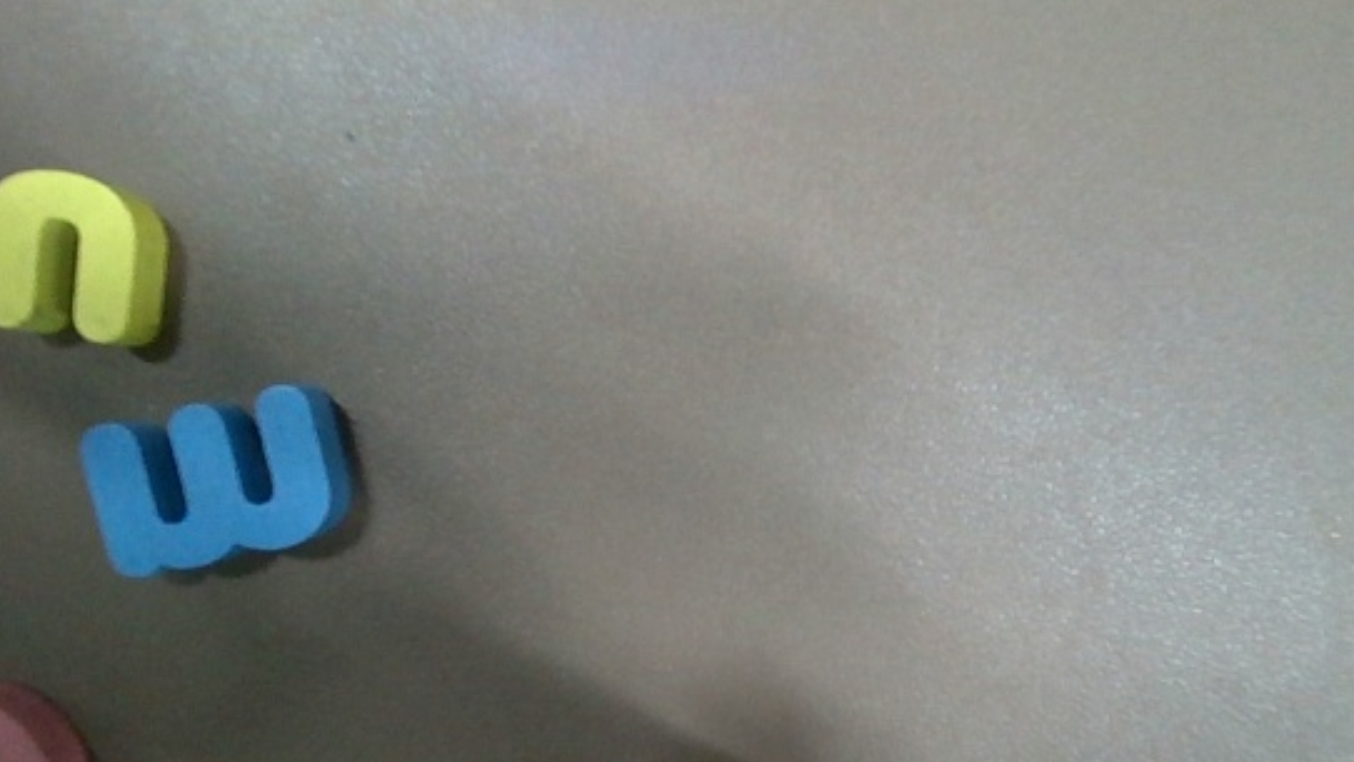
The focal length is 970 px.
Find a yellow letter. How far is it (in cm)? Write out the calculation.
Location: (76, 261)
Endpoints: (67, 330), (81, 173)
Apparent size = sqrt((81 - 67)^2 + (330 - 173)^2) = 158 px
Actual size: about 2.5 cm
Depth = focal length * actual size / apparent size = 970 * 2.5 / 158 = 15.3 cm
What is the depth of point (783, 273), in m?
0.149
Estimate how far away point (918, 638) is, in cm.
15.3
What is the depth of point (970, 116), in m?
0.146
